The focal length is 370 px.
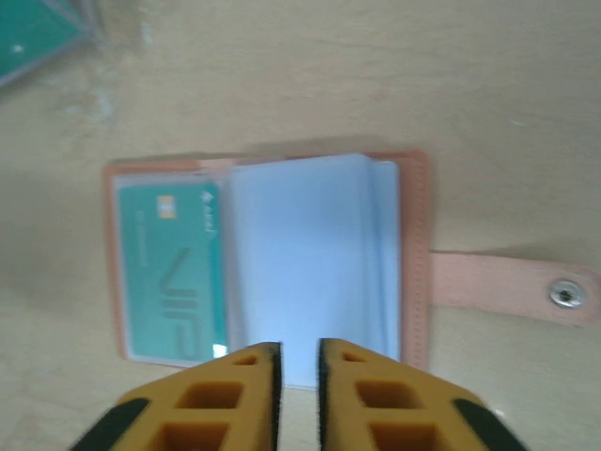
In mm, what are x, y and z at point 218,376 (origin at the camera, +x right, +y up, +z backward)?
(-16, -30, -72)

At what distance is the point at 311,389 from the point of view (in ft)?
0.544

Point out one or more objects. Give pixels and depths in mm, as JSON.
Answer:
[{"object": "salmon-pink wallet", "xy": [414, 244], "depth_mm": 152}, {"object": "teal credit card", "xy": [173, 272], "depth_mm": 176}]

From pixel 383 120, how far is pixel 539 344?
0.349ft

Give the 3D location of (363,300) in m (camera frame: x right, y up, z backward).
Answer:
(0.027, -0.031, -0.151)

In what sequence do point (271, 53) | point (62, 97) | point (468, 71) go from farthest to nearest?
1. point (62, 97)
2. point (271, 53)
3. point (468, 71)

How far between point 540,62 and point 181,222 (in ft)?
0.519

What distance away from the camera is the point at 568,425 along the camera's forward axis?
142 millimetres

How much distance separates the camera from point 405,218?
15.2cm

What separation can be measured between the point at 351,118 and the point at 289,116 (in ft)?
0.090

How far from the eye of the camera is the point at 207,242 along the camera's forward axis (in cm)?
16.9

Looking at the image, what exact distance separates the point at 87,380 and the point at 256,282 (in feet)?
0.444

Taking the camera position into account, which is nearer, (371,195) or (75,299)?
(371,195)

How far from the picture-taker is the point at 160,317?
182mm

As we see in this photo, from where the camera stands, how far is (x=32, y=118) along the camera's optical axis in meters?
0.207

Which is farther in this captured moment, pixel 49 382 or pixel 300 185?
pixel 49 382

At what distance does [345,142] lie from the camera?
15.6 centimetres

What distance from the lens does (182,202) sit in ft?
0.563
